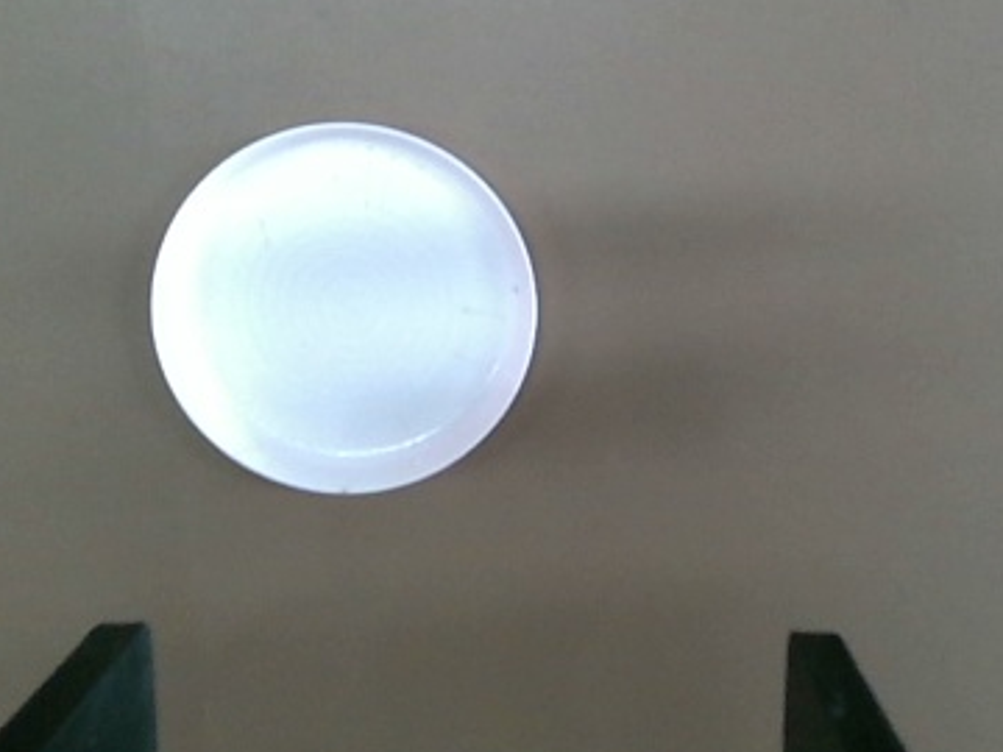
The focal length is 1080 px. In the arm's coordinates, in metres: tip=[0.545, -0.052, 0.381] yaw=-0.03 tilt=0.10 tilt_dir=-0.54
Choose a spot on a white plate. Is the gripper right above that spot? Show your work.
White plate: pixel (341, 274)
Going straight down, the gripper lands at: (453, 259)
Gap right in the image ≈ -0.056 m
Gap up in the image ≈ -0.006 m
Image right, in the arm's axes = (cos(yaw), sin(yaw)) = (cos(-0.03), sin(-0.03)) = (1.000, -0.030)
Image up, in the arm's axes = (-sin(yaw), cos(yaw)) = (0.030, 1.000)
Move = gap right · image right + gap up · image up = -0.056 · (1.000, -0.030) + (-0.006) · (0.030, 1.000) = (-0.056, -0.004) m
Goal = tip + move = (0.545, -0.052) + (-0.056, -0.004) = (0.489, -0.056) m
Length of the move = √((-0.056)² + (-0.004)²) = 0.056 m
Lined up (within 0.02 m)? 0.056 ≥ 0.02, so no
